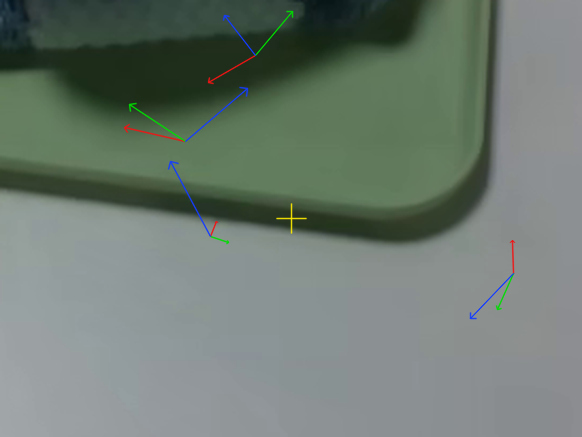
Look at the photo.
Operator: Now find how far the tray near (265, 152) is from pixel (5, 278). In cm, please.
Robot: 8.9 centimeters
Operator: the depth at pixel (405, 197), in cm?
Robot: 32.8 centimeters
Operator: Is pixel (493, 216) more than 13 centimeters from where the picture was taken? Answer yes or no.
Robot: yes
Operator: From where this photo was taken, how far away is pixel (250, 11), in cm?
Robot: 33.9 centimeters
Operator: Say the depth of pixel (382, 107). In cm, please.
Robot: 34.3 centimeters
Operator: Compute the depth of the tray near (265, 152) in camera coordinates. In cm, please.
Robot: 33.4 centimeters
